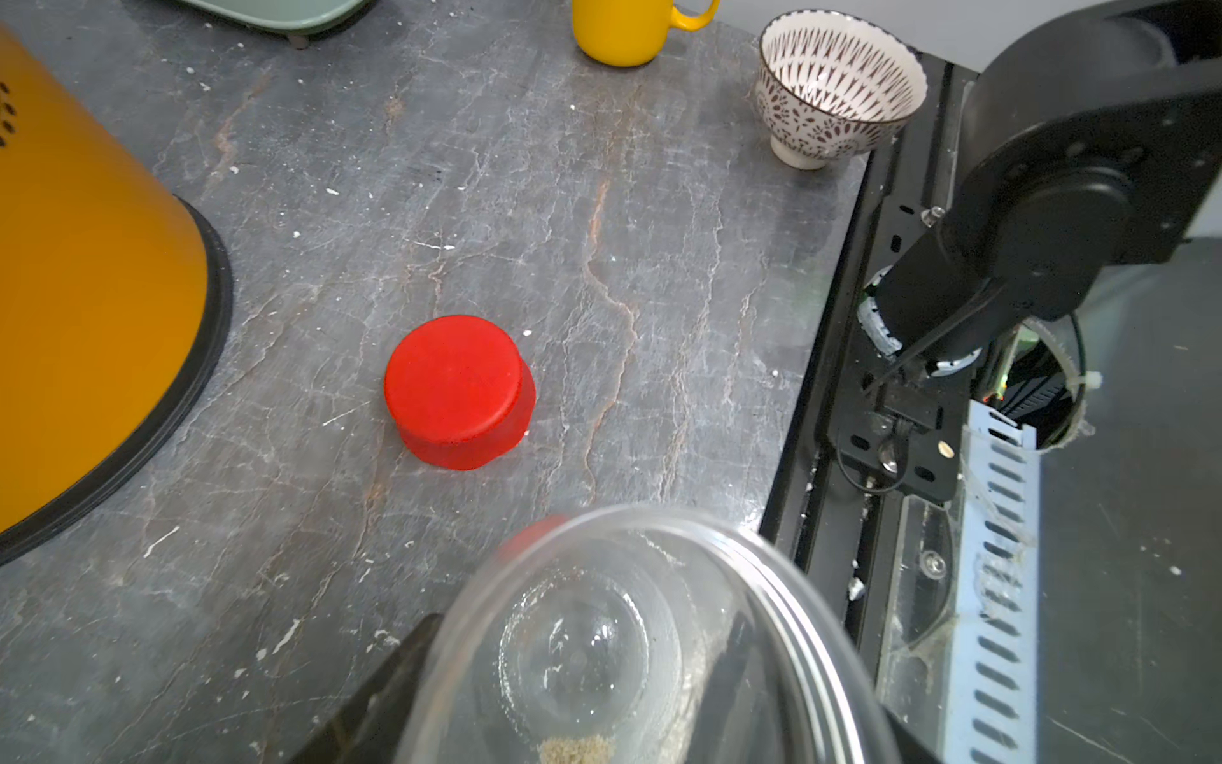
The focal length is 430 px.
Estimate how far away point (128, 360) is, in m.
0.189
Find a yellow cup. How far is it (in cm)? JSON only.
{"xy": [622, 31], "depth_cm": 33.0}
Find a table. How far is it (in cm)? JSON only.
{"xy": [594, 230], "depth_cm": 28.7}
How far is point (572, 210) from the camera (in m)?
0.292
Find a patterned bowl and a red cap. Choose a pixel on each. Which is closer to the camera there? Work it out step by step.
Patterned bowl: at (834, 126), depth ~ 26.5 cm
Red cap: at (459, 390), depth ~ 20.1 cm
Comparison: 20.1 < 26.5
Closer: red cap
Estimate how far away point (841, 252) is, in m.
0.297
